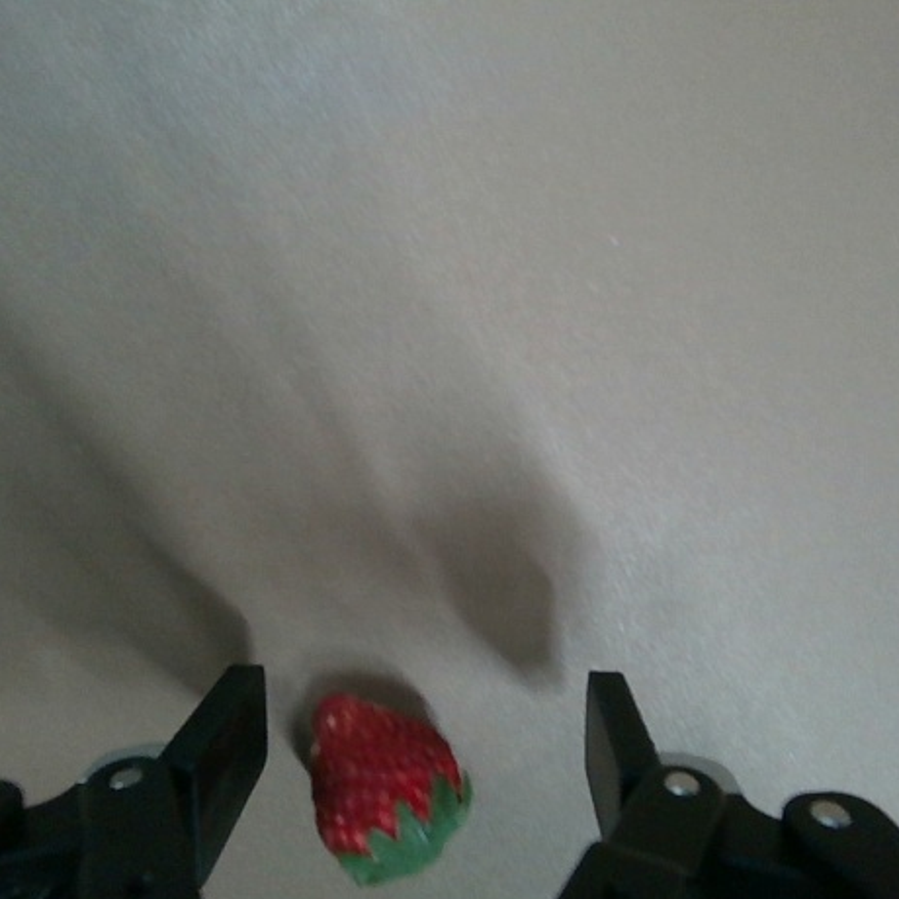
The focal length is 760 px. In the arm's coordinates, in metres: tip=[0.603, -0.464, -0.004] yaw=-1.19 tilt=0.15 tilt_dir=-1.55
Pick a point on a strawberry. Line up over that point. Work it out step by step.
Strawberry: pixel (391, 788)
Spot straight below the gripper: (425, 730)
Gap right in the image ≈ -0.008 m
Gap up in the image ≈ -0.001 m
Image right, in the arm's axes = (cos(yaw), sin(yaw)) = (cos(-1.19), sin(-1.19)) = (0.372, -0.928)
Image up, in the arm's axes = (-sin(yaw), cos(yaw)) = (0.928, 0.372)
Move = gap right × image right + gap up × image up = -0.008 × (0.372, -0.928) + (-0.001) × (0.928, 0.372) = (-0.004, 0.007) m
Goal = tip + move = (0.603, -0.464) + (-0.004, 0.007) = (0.599, -0.457) m
Distance to move = √((-0.004)² + 0.007²) = 0.008 m
Lined up before moving (within 0.02 m)? 0.008 < 0.02, so yes
